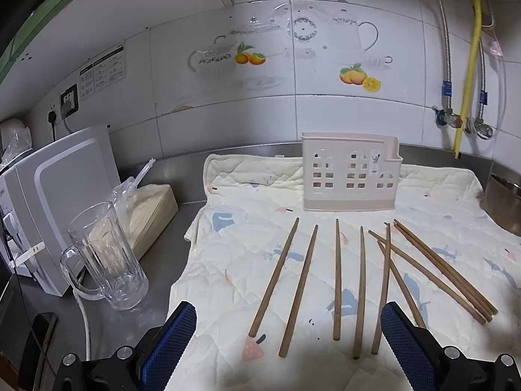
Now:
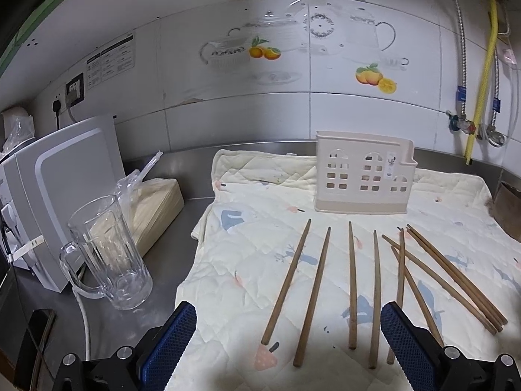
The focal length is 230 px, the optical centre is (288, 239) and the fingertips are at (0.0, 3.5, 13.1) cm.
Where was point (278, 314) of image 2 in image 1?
[265, 309]
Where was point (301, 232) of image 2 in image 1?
[288, 231]
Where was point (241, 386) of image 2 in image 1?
[230, 377]
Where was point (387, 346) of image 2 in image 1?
[371, 337]
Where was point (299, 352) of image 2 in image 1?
[284, 344]
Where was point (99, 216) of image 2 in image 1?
[97, 221]
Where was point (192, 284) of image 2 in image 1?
[185, 283]
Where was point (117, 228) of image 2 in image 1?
[114, 233]
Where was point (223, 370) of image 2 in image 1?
[214, 362]
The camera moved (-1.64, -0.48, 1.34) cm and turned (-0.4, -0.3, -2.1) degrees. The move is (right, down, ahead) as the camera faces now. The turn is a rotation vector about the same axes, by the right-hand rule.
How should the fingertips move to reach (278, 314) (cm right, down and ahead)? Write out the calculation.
Same point in image 1: (265, 309)
Lens distortion: small
Without the rotation = (265, 309) rotated by (0.4, 0.3, 2.1) degrees = (264, 306)
Parallax in x = 264 − 278 = -14 px
Pixels from centre = 264 − 288 = -24 px
Depth = (focal length × move right − pixels from centre × move ahead) ÷ parallax = (230 × (-1.64) − (-24) × 1.34) ÷ (-14) = (-377.2 − (-32.16)) ÷ (-14) = -345.04 ÷ (-14) = 24.6 cm
Right of the camera ≈ -1.1 cm
Down from the camera ≈ 8.4 cm
From the fingertips = (right, down, depth) − fingertips = (-1.1, 8.4, 24.6) − (0.0, 3.5, 13.1) = (-1.1, 4.9, 11.5) cm
Would the fingertips close on that exact spot? no
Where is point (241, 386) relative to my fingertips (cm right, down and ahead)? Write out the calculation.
Same point in image 1: (230, 377)
Lens distortion: too large to triangulate
Depth ≈ 17.0 cm
Right of the camera ≈ -4.1 cm
Down from the camera ≈ 13.1 cm
From the fingertips = (right, down, depth) − fingertips = (-4.1, 13.1, 17.0) − (0.0, 3.5, 13.1) = (-4.1, 9.6, 3.9) cm
Would the fingertips close on that exact spot? no
